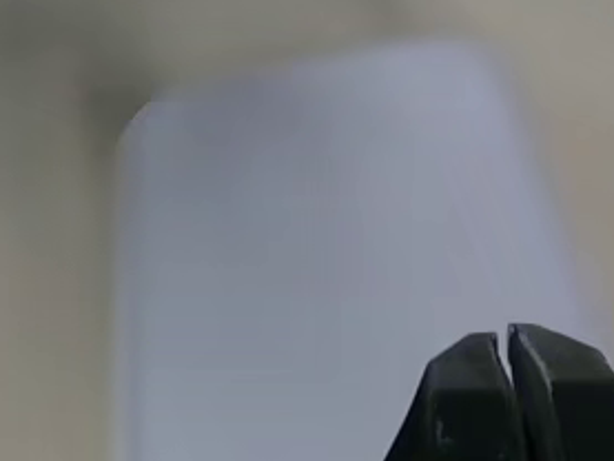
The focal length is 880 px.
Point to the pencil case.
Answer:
[302,264]

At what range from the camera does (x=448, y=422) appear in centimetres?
7.2

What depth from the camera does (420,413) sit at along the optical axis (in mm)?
76

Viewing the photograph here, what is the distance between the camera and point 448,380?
0.078 metres

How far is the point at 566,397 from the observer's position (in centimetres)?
7.1

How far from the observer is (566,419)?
6.9 centimetres

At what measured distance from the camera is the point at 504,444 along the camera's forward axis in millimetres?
69

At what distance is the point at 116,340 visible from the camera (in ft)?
0.628
